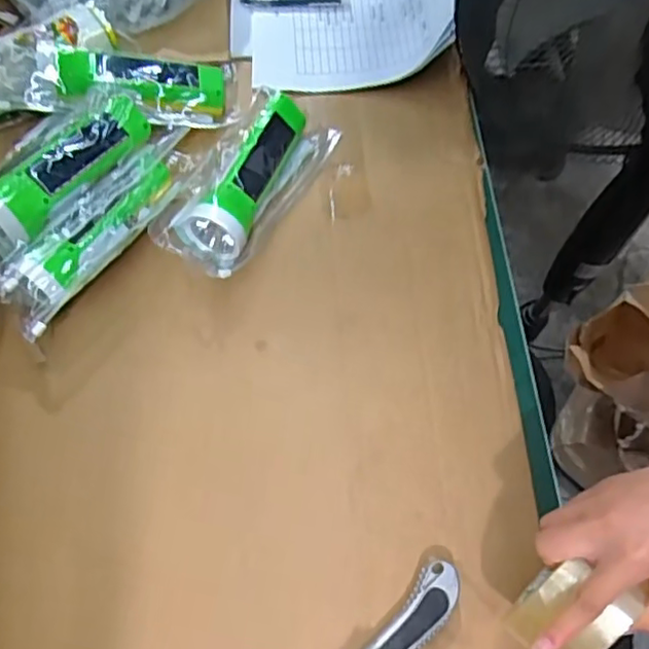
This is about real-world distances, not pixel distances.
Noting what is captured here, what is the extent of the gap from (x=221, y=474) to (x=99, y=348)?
0.154 m

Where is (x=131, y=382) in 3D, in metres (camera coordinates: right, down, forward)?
(-0.166, 0.052, 0.543)

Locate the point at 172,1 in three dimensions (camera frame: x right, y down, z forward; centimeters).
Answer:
(-16.0, -33.1, 72.9)

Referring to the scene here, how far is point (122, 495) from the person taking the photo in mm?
511

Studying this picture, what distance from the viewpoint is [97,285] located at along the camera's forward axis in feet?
1.872

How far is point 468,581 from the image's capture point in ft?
1.575

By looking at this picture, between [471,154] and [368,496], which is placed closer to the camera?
[368,496]

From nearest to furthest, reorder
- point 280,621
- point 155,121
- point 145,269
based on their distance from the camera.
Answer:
1. point 280,621
2. point 145,269
3. point 155,121

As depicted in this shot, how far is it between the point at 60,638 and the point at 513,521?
375mm

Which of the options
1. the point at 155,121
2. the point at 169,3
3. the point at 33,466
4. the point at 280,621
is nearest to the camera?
the point at 280,621

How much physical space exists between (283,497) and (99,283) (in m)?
0.249

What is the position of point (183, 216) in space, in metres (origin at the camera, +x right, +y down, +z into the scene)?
(-0.123, -0.090, 0.573)

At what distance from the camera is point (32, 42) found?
0.664 metres

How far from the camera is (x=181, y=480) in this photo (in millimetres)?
516

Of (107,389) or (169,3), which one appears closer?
(107,389)

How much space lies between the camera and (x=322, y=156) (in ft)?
2.151

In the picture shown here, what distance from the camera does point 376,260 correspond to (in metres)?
0.616

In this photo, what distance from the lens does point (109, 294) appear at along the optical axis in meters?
0.569

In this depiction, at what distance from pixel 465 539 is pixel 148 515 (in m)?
0.260

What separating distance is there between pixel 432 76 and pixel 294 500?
0.462 meters

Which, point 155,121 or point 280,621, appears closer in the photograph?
point 280,621

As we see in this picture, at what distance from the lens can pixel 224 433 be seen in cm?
53.3

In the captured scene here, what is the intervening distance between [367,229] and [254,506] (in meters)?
0.284
